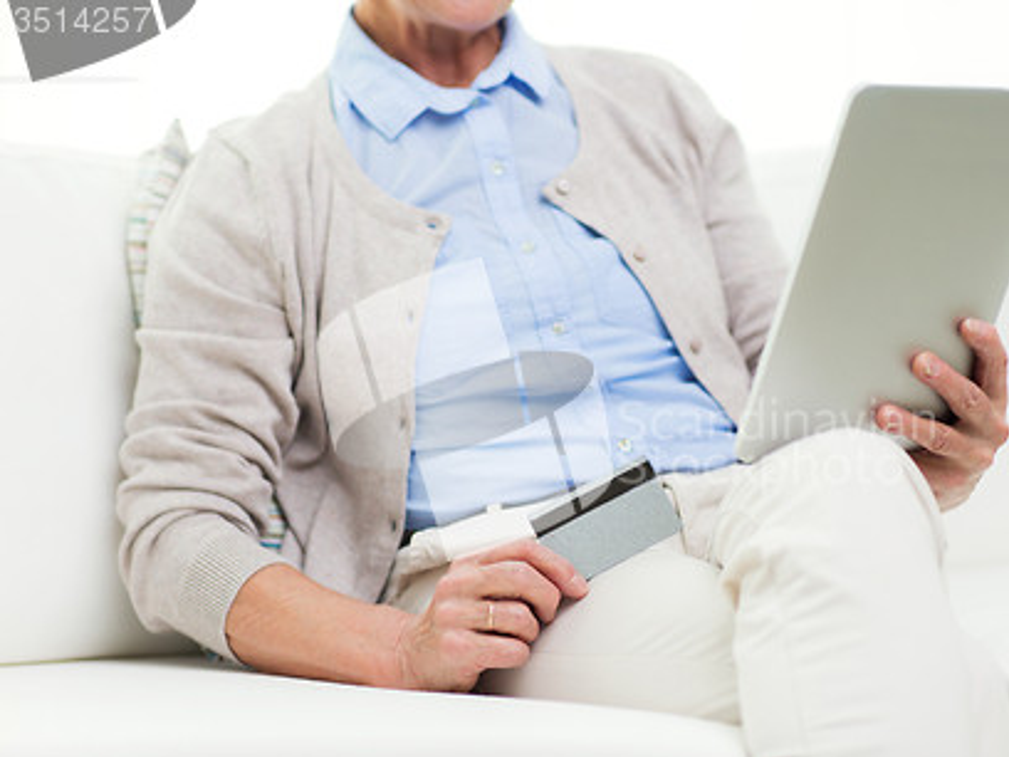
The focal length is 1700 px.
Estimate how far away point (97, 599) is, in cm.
130.6
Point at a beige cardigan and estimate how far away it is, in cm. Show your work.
Pixel: (349, 248)
Endpoints: (127, 466), (730, 129)
Size in pixels = sqrt((730 - 127)**2 + (466 - 129)**2) = 691 px
Actual size ~ 55.4 cm
Depth = focal length * actual size / size in pixels = 1700 * 55.4 / 691 = 136.3 cm
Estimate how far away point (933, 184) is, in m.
1.16
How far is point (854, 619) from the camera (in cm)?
103.7
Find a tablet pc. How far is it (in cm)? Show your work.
Pixel: (898, 256)
Endpoints: (755, 458), (1002, 92)
Size in pixels = sqrt((1002 - 755)**2 + (458 - 92)**2) = 442 px
Actual size ~ 30.6 cm
Depth = focal length * actual size / size in pixels = 1700 * 30.6 / 442 = 117.7 cm
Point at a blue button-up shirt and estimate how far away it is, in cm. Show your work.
Pixel: (518, 280)
Endpoints: (349, 13), (602, 473)
Size in pixels = sqrt((602 - 349)**2 + (473 - 13)**2) = 525 px
Actual size ~ 43.9 cm
Depth = focal length * actual size / size in pixels = 1700 * 43.9 / 525 = 142.2 cm
